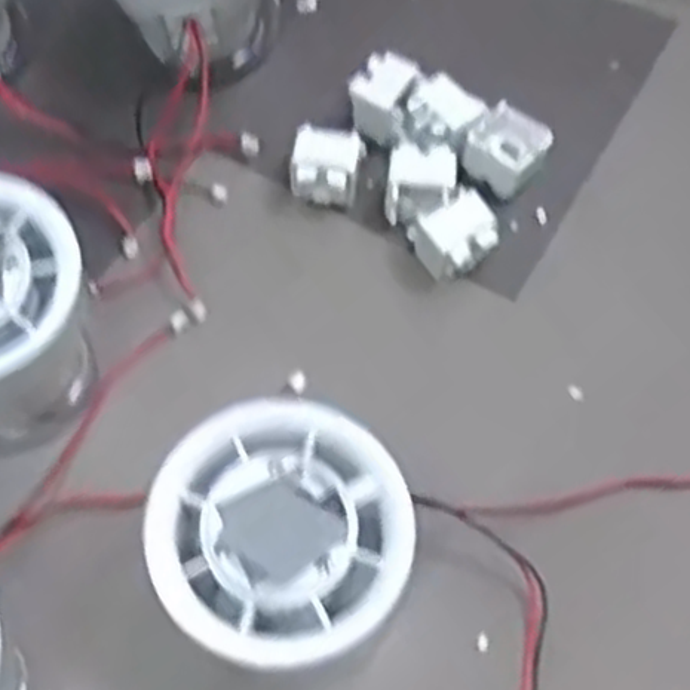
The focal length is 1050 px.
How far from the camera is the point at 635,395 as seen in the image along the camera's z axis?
0.299m

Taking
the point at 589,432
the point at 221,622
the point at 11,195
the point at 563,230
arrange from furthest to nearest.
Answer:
the point at 563,230, the point at 589,432, the point at 11,195, the point at 221,622

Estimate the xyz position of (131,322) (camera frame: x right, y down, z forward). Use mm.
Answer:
(-64, -7, 310)

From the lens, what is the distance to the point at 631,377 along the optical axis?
0.301 metres

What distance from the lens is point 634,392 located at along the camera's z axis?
30.0cm

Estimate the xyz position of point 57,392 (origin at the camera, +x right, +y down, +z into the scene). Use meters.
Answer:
(-0.084, 0.014, 0.304)

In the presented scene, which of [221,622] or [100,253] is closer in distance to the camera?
[221,622]

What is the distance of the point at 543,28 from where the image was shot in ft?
1.172

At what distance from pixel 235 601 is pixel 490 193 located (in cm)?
16.3

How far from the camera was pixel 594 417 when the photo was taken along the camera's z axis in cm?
29.7

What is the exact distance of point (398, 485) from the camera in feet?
0.768

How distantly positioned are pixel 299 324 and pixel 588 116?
0.381 ft

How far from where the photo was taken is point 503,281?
1.034ft

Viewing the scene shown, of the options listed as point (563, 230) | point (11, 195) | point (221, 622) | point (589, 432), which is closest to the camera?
point (221, 622)

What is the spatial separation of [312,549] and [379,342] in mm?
97

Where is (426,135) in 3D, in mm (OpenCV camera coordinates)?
(24, -63, 318)

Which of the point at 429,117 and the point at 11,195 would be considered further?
the point at 429,117

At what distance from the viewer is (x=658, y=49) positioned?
35.4cm

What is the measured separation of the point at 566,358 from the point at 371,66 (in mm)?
109

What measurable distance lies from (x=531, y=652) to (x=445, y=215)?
0.121 meters

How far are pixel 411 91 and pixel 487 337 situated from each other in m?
0.080

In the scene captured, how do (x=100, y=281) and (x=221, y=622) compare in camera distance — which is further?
(x=100, y=281)

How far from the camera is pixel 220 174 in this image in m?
0.331
